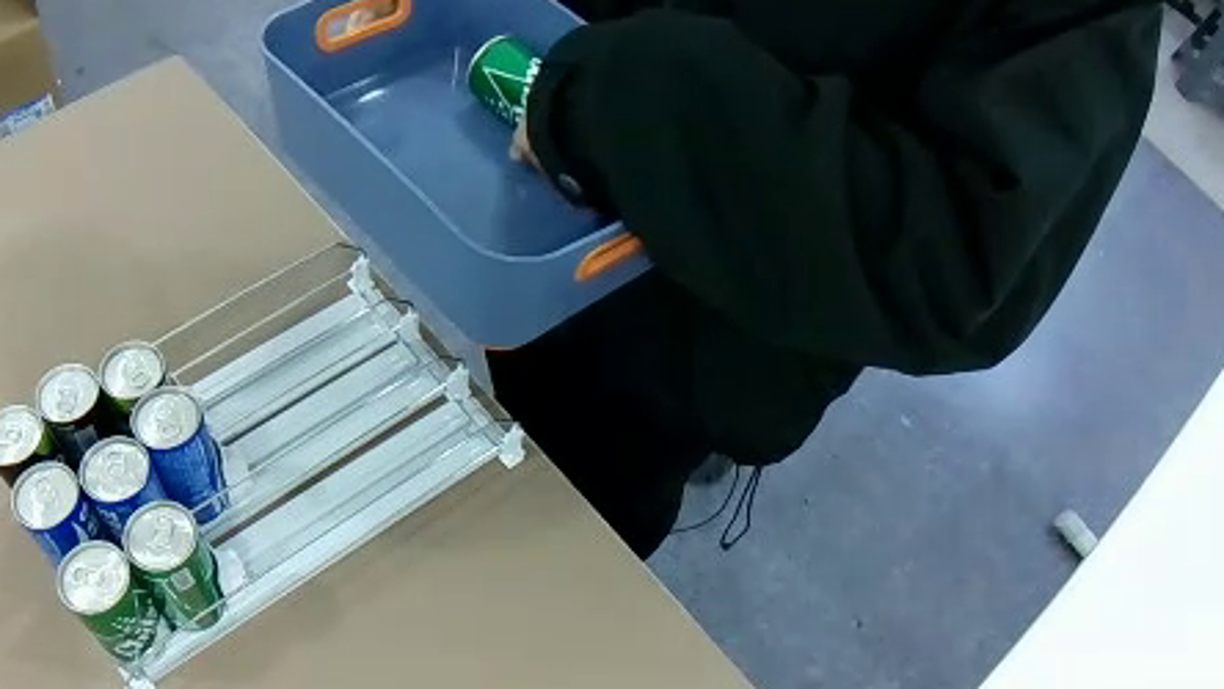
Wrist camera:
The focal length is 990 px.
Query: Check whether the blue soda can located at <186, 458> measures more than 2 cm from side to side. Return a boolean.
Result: True
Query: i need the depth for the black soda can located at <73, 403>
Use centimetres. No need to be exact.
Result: Roughly 69 cm.
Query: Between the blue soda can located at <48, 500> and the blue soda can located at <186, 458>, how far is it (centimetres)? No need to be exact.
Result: Roughly 11 cm.
